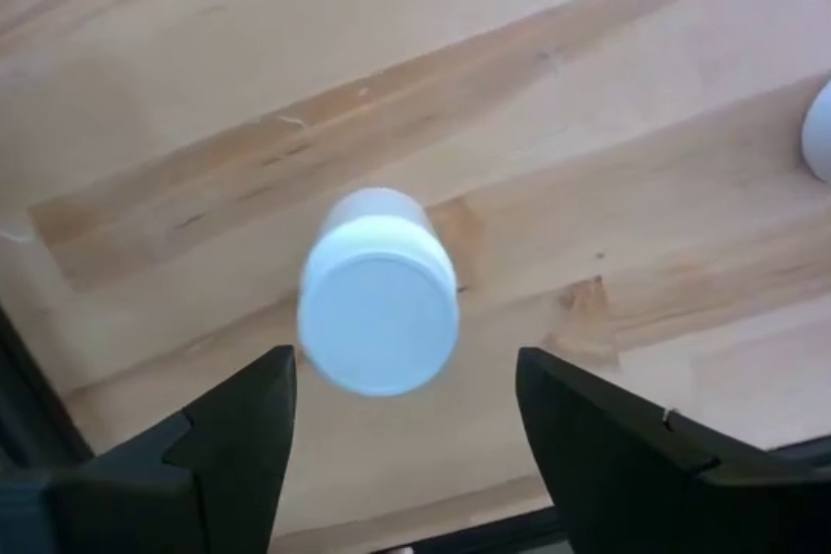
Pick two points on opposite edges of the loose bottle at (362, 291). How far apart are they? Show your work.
Real span ≈ 3.3 cm
Endpoints: (300, 291), (457, 291)
Span in pixels = 457 - 300 = 157 px
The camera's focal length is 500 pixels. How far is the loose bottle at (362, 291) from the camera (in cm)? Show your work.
Distance from the camera = focal length · real span / span in pixels = 500 · 3.3 / 157 = 10.5 cm
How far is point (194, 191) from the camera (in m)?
0.167
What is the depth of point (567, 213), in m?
0.166
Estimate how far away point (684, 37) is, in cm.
14.9
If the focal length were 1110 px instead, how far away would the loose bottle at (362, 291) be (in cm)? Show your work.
Distance from the camera = focal length · real span / span in pixels = 1110 · 3.3 / 157 = 23.3 cm
